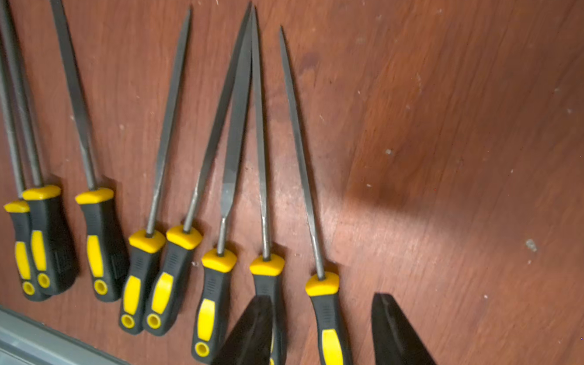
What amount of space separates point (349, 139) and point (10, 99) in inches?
7.67

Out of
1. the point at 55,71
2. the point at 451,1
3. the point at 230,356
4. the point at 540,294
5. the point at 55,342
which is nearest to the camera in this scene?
the point at 230,356

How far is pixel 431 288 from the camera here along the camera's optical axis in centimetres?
14.6

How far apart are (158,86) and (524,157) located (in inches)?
6.98

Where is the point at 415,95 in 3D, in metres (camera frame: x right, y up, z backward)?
(0.055, 0.036, -0.122)

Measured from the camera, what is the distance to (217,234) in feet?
0.569

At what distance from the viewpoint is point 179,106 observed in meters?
0.156

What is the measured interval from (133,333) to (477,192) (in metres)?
0.202

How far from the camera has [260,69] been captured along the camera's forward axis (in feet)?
0.454

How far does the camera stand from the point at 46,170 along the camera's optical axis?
193 millimetres

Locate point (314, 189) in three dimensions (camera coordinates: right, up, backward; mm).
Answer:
(12, -3, -148)

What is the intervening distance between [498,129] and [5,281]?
0.312 meters

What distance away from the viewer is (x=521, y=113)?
112mm

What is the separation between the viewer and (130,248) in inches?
7.65

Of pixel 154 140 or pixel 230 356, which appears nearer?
pixel 230 356

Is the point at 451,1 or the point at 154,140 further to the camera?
the point at 154,140

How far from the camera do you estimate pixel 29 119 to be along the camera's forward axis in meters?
0.183
